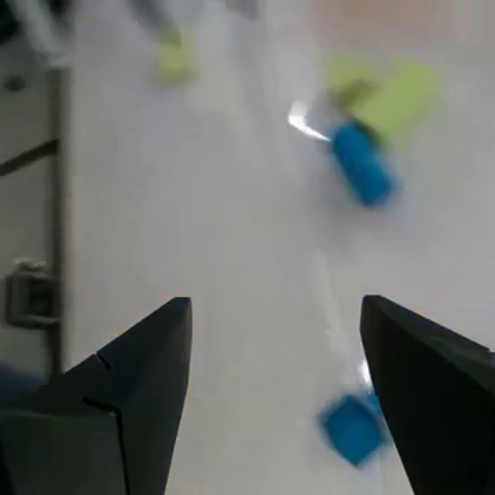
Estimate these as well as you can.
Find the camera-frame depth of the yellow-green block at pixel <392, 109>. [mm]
Estimated at 327 mm.
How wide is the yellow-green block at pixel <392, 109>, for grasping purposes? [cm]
I'd say 4.1 cm.
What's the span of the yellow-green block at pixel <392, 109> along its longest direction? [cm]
I'd guess 6.3 cm.
